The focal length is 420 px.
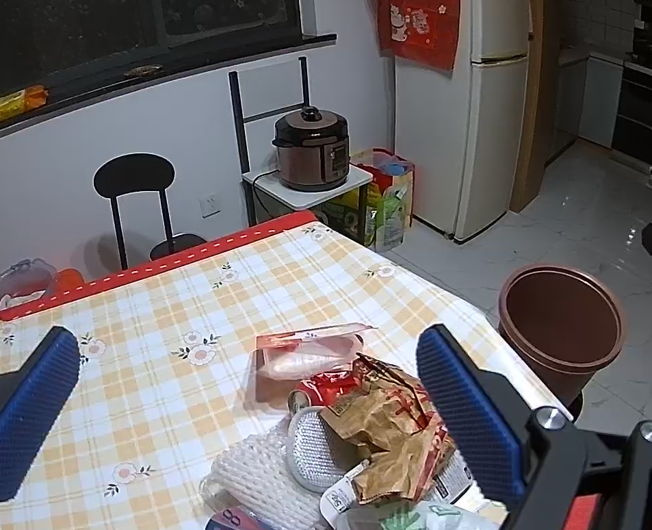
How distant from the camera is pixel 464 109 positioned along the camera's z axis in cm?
161.9

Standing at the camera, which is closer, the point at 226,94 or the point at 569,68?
the point at 226,94

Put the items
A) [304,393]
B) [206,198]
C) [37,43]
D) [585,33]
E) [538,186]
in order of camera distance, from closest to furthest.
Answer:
[304,393] → [37,43] → [206,198] → [538,186] → [585,33]

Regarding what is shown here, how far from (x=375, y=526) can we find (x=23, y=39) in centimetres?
157.2

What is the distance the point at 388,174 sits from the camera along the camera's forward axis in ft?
6.38

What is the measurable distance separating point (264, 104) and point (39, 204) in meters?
0.97

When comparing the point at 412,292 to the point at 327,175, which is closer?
the point at 412,292

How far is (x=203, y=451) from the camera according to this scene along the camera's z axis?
1.511 feet

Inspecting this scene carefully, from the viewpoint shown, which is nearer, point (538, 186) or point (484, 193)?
point (484, 193)

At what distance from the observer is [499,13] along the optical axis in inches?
54.49

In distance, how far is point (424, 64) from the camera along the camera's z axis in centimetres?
166.5

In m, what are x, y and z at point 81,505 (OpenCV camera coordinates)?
(-0.268, 0.299, 0.378)

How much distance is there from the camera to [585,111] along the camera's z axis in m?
2.76

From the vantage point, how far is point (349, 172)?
166.9cm

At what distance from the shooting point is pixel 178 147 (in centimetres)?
147.8

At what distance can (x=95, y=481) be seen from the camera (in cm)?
40.7

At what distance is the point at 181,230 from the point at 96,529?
1440mm

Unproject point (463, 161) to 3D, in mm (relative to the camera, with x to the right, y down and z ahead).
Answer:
(618, -432, 1755)

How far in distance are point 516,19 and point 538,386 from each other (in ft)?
5.44

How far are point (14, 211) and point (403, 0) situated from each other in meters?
1.78

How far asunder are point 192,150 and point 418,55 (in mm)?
1046

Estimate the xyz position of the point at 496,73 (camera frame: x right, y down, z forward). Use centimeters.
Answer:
(74.6, -75.9, 153.5)

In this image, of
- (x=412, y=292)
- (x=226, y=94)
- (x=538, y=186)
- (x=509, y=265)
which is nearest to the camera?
(x=412, y=292)
